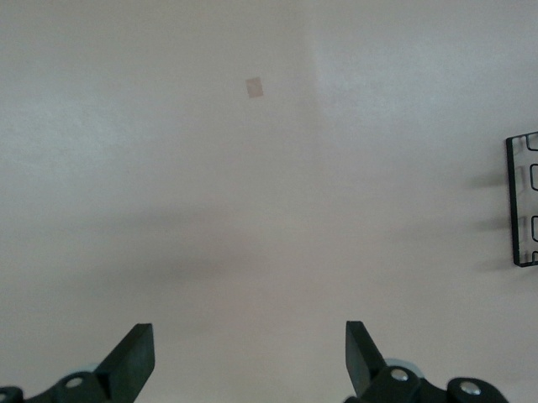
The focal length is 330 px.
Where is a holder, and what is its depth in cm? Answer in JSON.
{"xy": [522, 201], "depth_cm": 54.8}
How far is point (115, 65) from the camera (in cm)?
51.5
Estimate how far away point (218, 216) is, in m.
0.56
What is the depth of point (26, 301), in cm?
59.1
